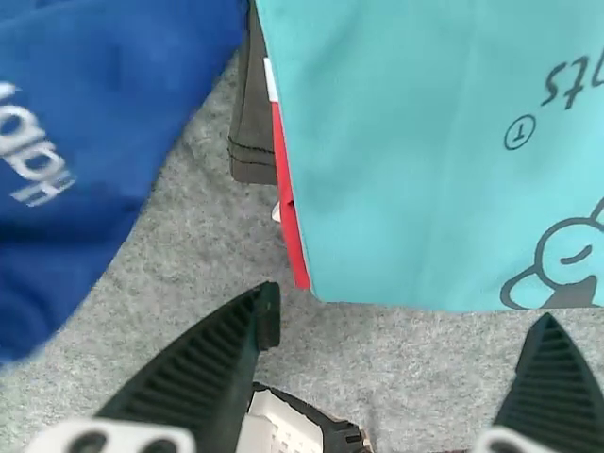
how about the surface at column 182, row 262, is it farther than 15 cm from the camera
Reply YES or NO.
YES
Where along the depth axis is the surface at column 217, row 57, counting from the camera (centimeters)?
The depth is 17.2 cm.
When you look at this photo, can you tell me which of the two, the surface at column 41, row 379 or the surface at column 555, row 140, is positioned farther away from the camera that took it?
The surface at column 41, row 379 sits farther back.
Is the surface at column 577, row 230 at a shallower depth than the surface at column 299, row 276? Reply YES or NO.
YES
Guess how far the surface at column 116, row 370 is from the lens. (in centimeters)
26.4 cm from the camera.
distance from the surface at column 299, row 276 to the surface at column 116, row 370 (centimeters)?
My estimate is 14.9 cm.
